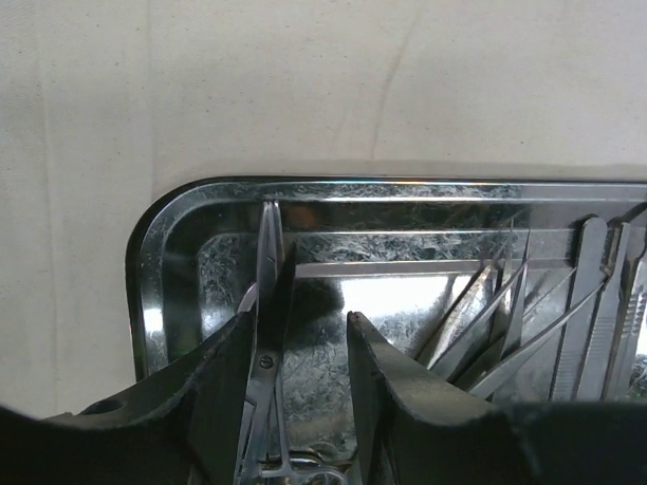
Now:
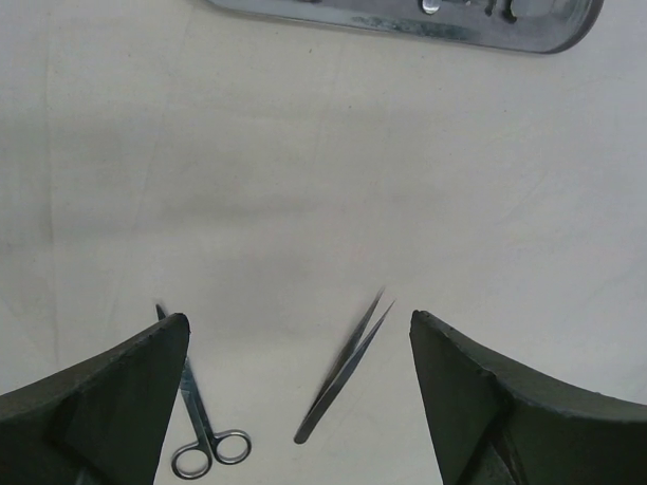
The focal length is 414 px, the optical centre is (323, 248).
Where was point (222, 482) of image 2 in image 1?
out of view
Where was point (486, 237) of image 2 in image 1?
out of view
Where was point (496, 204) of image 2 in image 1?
out of view
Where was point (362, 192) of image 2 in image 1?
out of view
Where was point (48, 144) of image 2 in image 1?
out of view
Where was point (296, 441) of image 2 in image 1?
out of view
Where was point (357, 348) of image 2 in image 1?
out of view
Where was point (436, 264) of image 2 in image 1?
out of view
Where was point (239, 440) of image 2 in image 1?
out of view
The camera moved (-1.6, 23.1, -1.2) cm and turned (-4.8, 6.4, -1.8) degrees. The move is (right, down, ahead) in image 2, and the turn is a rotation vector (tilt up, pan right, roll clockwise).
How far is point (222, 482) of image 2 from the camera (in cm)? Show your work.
Match in image 1: out of view, so can't triangulate
Estimated depth ≈ 29.6 cm
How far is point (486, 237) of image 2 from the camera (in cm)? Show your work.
Match in image 1: out of view, so can't triangulate
Estimated depth ≈ 28.2 cm
